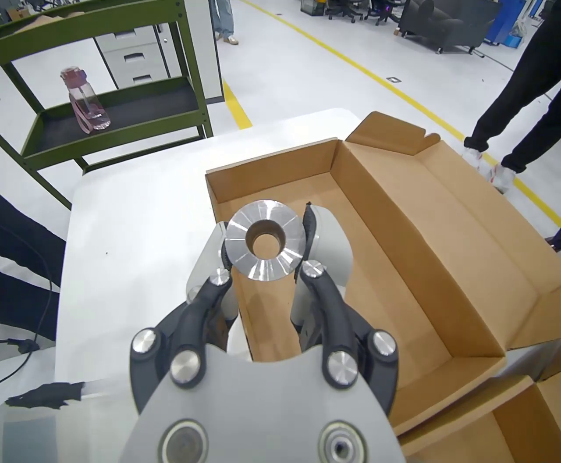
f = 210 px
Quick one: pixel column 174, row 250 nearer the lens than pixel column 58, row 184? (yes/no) Yes
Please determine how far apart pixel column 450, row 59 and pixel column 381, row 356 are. My estimate is 133.1in.
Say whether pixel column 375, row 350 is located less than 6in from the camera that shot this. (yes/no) Yes
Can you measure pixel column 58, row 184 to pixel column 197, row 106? approx 43.4in
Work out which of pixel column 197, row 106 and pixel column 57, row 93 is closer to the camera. I'd say pixel column 197, row 106.
